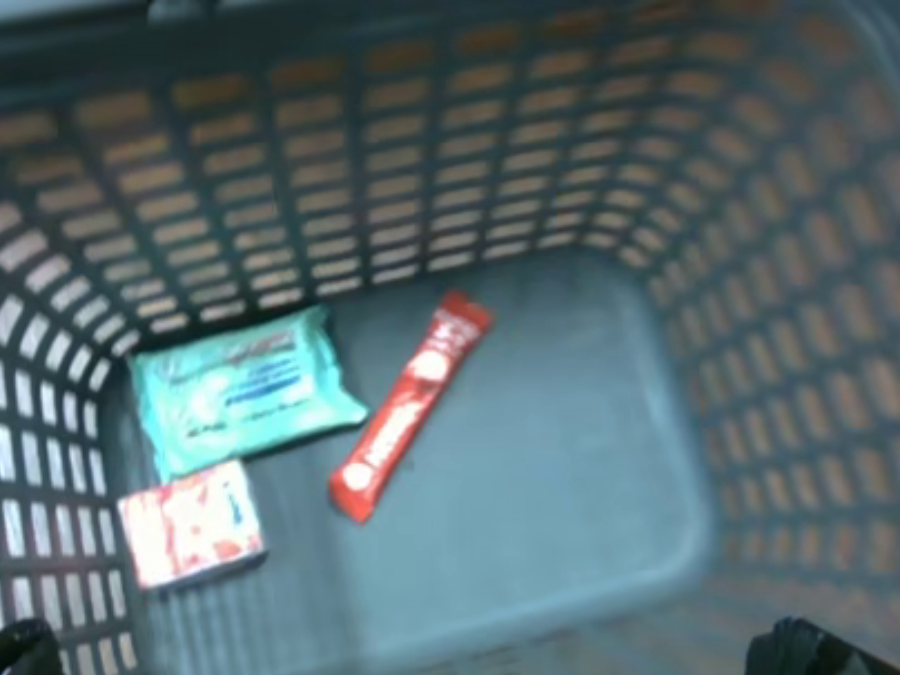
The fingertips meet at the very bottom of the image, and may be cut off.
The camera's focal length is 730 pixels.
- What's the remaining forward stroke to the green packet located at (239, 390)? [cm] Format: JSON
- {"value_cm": 32.3}
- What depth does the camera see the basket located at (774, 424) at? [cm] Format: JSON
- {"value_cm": 38.2}
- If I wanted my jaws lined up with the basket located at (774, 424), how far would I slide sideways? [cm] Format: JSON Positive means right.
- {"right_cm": 19.0}
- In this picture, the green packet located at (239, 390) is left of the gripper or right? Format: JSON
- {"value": "left"}
